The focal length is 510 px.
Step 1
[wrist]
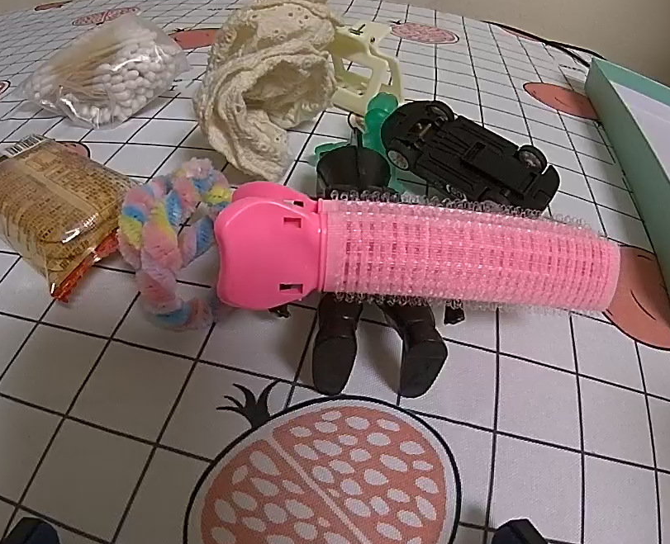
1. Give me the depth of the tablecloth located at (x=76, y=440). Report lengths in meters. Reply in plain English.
Estimated at 0.117 m.
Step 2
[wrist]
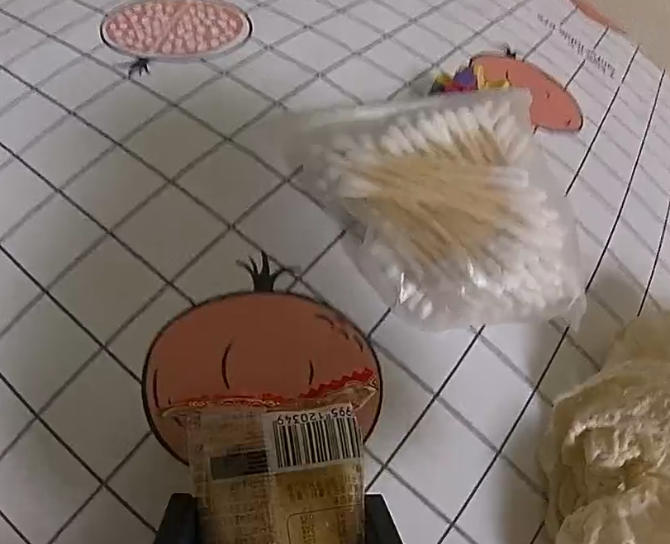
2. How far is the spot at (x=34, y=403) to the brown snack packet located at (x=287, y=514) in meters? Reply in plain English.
Close to 0.086 m.
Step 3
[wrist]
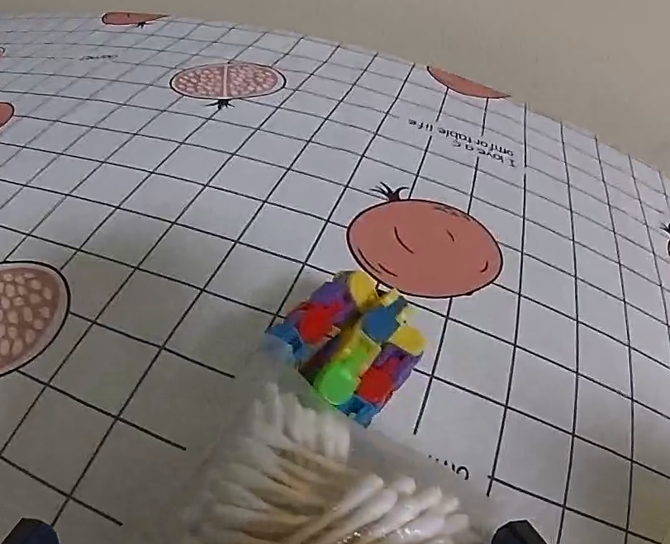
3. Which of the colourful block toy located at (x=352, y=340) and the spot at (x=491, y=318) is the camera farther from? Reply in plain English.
The spot at (x=491, y=318) sits farther back.
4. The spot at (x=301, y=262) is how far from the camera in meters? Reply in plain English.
0.200 m, roughly.
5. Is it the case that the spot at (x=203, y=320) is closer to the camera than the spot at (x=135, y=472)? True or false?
false
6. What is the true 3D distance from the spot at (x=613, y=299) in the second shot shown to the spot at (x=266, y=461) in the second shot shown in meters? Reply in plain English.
It's about 0.173 m.
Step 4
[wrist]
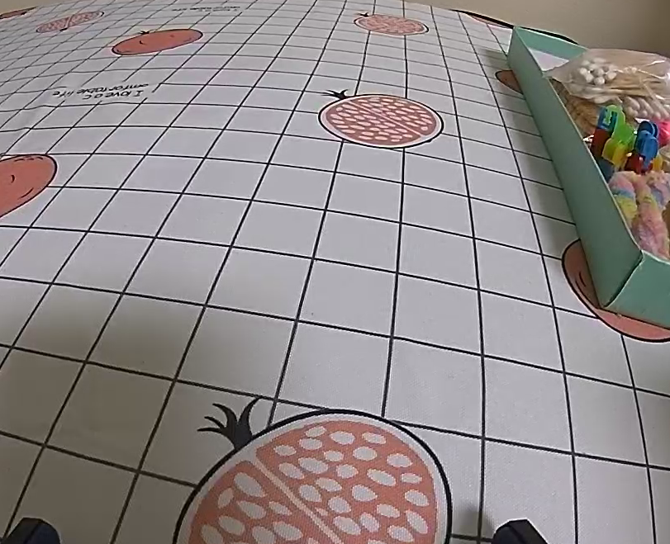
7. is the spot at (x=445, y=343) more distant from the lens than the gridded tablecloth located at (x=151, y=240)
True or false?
false
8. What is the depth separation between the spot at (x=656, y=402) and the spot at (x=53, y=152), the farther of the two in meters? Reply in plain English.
That's about 0.082 m.
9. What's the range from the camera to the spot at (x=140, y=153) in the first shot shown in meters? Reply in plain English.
It's roughly 0.227 m from the lens.
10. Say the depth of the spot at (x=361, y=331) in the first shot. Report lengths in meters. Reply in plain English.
Somewhere near 0.154 m.
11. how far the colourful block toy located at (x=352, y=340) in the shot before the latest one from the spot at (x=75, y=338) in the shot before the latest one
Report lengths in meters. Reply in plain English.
It comes to 0.098 m.
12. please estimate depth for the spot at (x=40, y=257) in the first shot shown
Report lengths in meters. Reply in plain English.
Maybe 0.151 m.
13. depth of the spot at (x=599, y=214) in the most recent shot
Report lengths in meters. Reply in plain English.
Roughly 0.186 m from the viewpoint.
